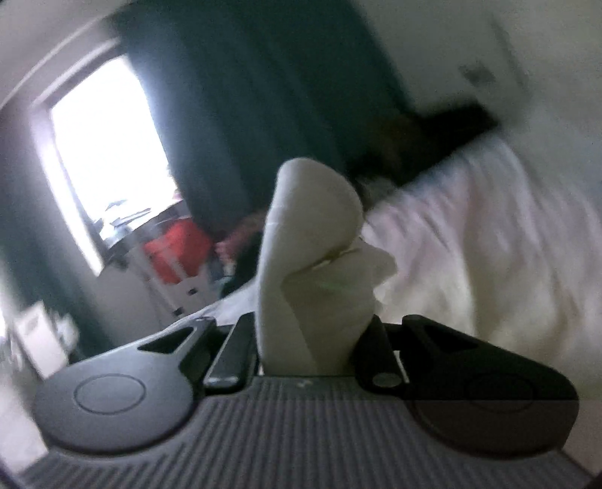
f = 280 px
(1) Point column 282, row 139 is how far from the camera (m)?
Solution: 1.59 m
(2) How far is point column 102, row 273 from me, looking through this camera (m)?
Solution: 1.54 m
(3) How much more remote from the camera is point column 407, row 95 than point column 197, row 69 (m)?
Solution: 0.30 m
